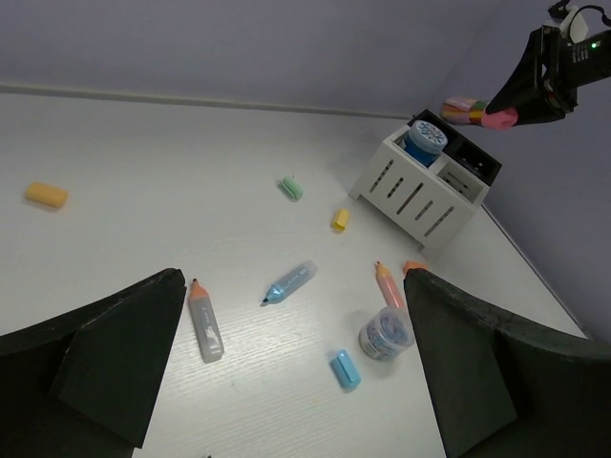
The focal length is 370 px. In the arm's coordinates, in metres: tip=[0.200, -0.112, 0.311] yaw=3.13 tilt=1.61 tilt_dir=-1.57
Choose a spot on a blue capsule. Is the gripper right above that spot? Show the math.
Blue capsule: at (345, 368)
Going straight down, the gripper lands at: (193, 444)
Offset right in the image: about 0.165 m
Offset up in the image: about 0.093 m
Image right, in the arm's axes = (cos(yaw), sin(yaw)) = (cos(3.13), sin(3.13)) = (-1.000, 0.012)
Image up, in the arm's axes = (-sin(yaw), cos(yaw)) = (-0.012, -1.000)
Move = offset right * image right + offset up * image up = 0.165 * (-1.000, 0.012) + 0.093 * (-0.012, -1.000) = (-0.166, -0.091) m
Goal = tip + move = (0.200, -0.112) + (-0.166, -0.091) = (0.034, -0.203) m
Distance to move = sqrt((-0.166)^2 + (-0.091)^2) = 0.189 m
Lined up (within 0.02 m)? 0.189 >= 0.02, so no
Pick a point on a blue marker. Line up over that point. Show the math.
Blue marker: at (289, 282)
Going straight down, the gripper lands at: (193, 444)
Offset right in the image: about 0.090 m
Offset up in the image: about 0.202 m
Image right, in the arm's axes = (cos(yaw), sin(yaw)) = (cos(3.13), sin(3.13)) = (-1.000, 0.012)
Image up, in the arm's axes = (-sin(yaw), cos(yaw)) = (-0.012, -1.000)
Move = offset right * image right + offset up * image up = 0.090 * (-1.000, 0.012) + 0.202 * (-0.012, -1.000) = (-0.092, -0.201) m
Goal = tip + move = (0.200, -0.112) + (-0.092, -0.201) = (0.108, -0.313) m
Distance to move = sqrt((-0.092)^2 + (-0.201)^2) = 0.221 m
Lined up before the move (within 0.02 m)? 0.221 >= 0.02, so no
